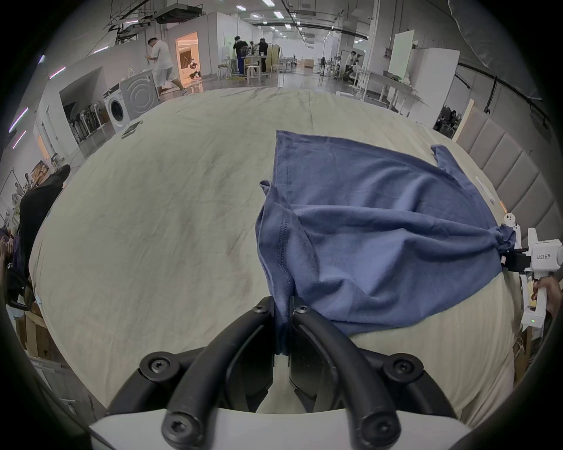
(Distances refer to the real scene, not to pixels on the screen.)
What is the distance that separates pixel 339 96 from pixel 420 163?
2.024ft

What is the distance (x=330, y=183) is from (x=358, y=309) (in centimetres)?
16.6

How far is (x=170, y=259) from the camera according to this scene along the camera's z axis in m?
0.153

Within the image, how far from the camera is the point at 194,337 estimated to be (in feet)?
0.373

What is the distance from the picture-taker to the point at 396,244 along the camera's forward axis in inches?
5.76

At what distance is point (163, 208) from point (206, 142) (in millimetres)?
177

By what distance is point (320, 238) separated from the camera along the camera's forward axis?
162 millimetres

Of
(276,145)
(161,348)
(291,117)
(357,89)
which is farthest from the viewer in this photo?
(357,89)

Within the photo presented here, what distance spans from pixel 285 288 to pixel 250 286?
0.144 feet

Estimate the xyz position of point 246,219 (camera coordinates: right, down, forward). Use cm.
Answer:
(-4.0, -0.7, 18.7)

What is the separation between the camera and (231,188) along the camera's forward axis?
0.213 metres

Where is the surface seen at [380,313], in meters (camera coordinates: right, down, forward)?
(0.089, 0.079, 0.121)

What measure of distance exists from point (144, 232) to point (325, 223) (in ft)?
0.733

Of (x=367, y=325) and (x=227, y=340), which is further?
(x=367, y=325)

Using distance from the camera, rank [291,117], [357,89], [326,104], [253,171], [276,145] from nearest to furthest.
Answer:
1. [253,171]
2. [276,145]
3. [291,117]
4. [326,104]
5. [357,89]

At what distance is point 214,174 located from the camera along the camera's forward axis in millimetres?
231

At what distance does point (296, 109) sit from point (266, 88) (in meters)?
0.407

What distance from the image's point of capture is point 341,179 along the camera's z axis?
0.229m

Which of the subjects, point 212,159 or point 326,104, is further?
point 326,104

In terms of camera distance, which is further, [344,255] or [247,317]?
[344,255]

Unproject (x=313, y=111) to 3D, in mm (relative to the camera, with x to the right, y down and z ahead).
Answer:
(95, -342, 420)

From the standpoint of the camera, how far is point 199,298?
0.440 feet

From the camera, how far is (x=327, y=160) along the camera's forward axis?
257 millimetres
